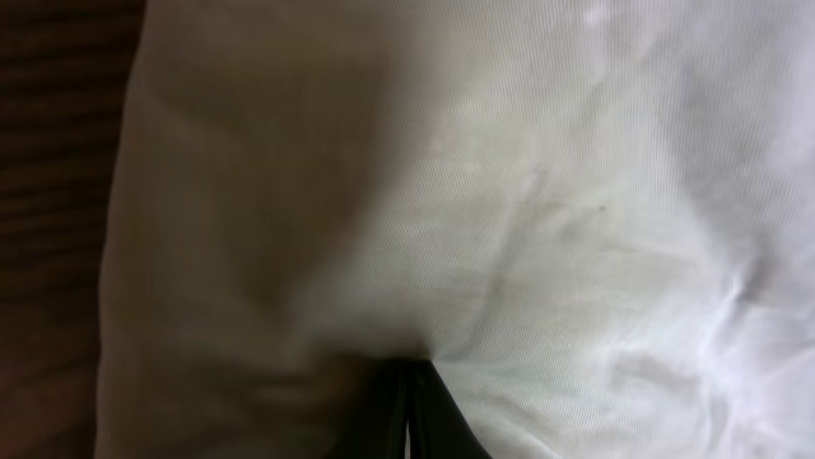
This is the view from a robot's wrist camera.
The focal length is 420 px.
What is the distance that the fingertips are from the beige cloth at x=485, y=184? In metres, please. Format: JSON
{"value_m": 0.047}
